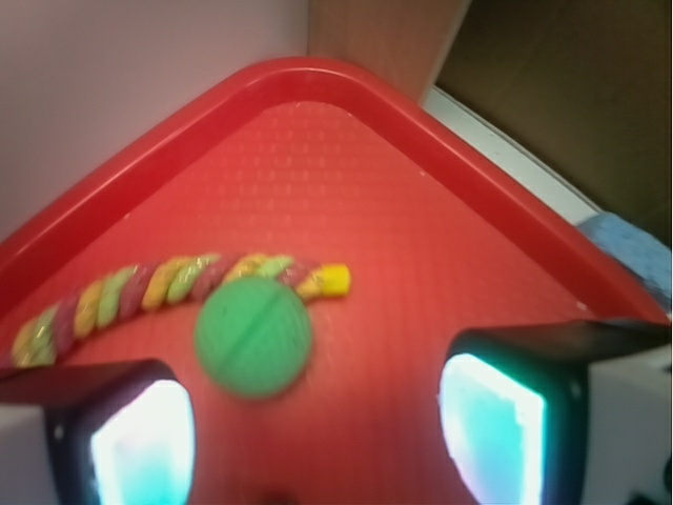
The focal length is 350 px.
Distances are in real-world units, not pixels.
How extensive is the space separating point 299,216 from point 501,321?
0.337ft

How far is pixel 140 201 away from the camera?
160mm

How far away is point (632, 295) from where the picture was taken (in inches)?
5.66

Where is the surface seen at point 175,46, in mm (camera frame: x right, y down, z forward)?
(-63, -92, 145)

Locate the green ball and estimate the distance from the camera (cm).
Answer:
(253, 337), 10.9 cm

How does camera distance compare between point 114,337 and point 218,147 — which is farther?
point 218,147

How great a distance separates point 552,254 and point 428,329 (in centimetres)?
7.0

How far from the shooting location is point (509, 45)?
163 millimetres

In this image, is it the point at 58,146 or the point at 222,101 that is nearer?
the point at 58,146

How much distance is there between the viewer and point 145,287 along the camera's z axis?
0.14 meters

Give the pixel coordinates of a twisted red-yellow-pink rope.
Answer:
[138, 296]

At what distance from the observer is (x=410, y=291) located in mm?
154

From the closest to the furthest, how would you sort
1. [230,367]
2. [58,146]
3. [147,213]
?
1. [230,367]
2. [58,146]
3. [147,213]

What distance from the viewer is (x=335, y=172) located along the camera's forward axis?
6.78 inches

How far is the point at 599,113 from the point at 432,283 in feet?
0.39

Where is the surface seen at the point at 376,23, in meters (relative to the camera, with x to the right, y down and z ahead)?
(0.027, -0.109, 0.156)

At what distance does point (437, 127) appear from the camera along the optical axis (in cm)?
16.4

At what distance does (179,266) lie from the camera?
0.14 m

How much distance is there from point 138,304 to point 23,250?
54 millimetres
